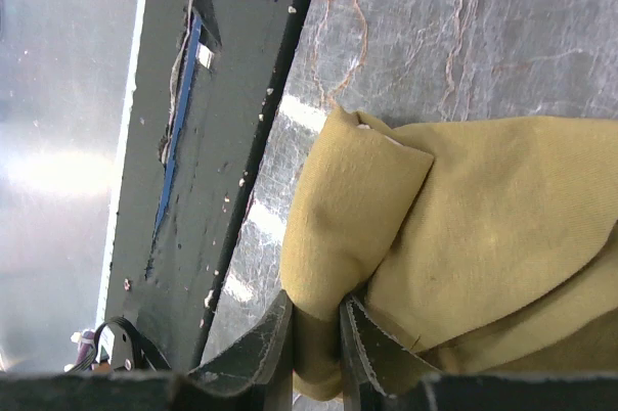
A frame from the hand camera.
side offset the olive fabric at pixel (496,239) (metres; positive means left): -0.05
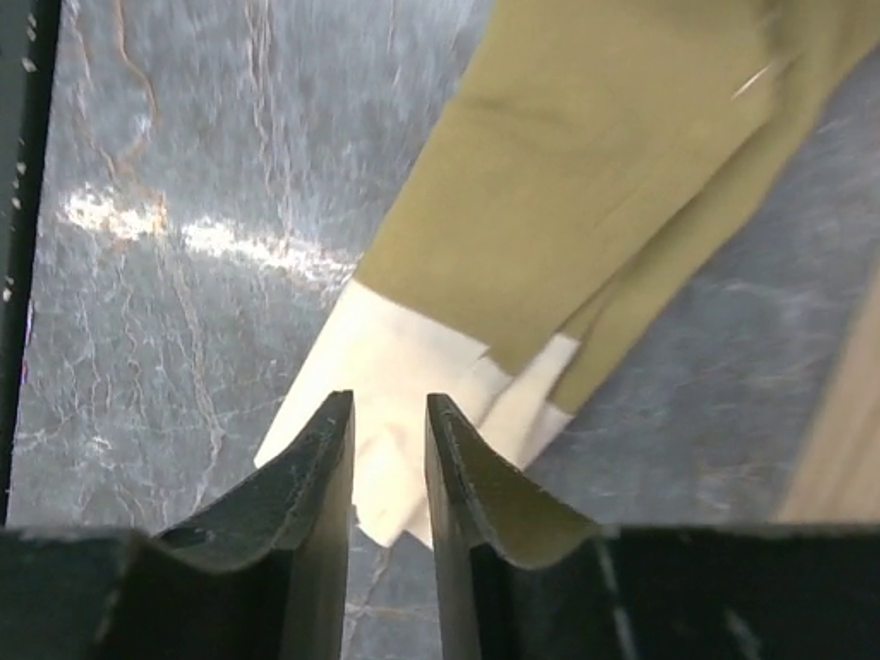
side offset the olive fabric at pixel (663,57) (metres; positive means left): -0.07
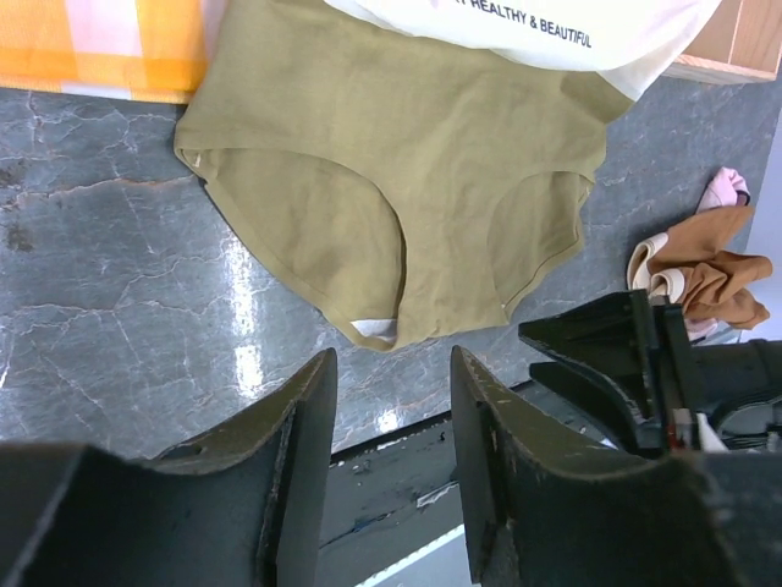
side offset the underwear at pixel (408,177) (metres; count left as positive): -0.01
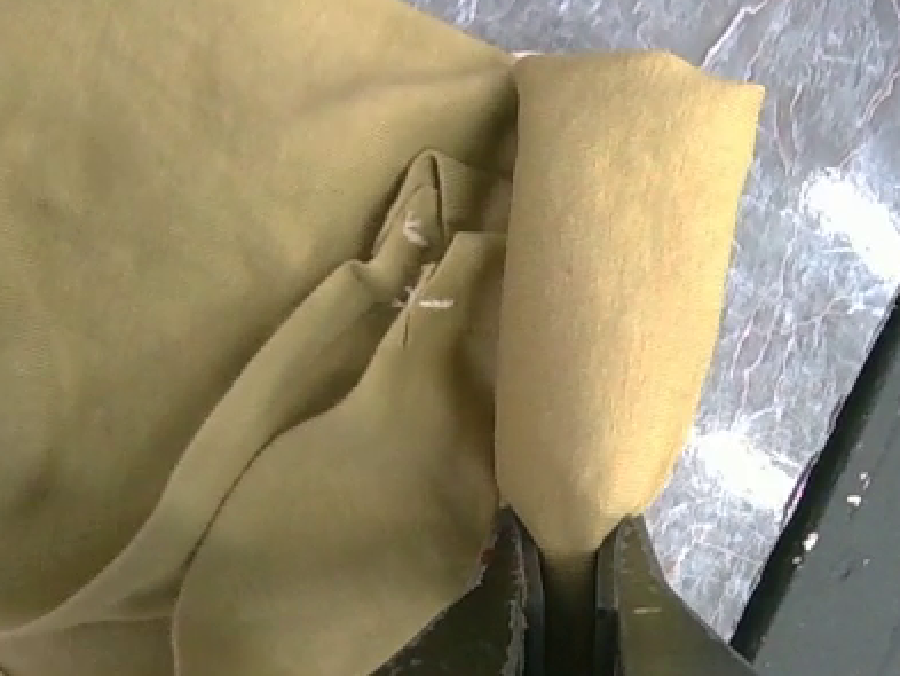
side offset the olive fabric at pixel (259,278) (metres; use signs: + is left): 0.04
